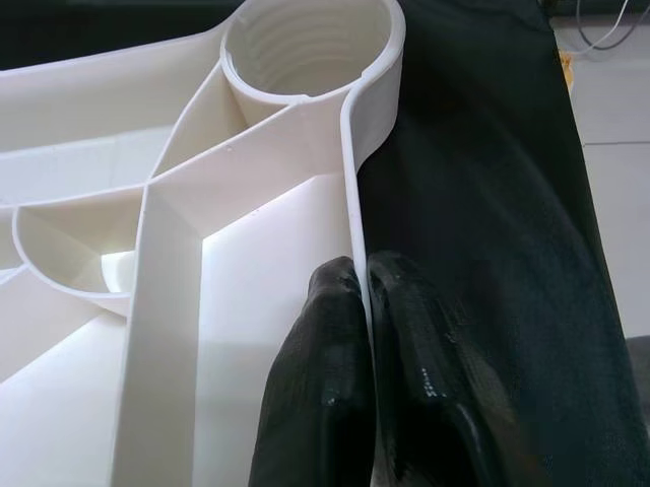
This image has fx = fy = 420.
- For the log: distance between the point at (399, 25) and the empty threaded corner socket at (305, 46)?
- around 4 centimeters
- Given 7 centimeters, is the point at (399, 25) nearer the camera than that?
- nope
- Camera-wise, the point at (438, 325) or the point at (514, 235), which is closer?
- the point at (438, 325)
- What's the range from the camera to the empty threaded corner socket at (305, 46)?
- around 17 centimeters
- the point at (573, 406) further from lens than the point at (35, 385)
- nope
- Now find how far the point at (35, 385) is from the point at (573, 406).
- around 17 centimeters
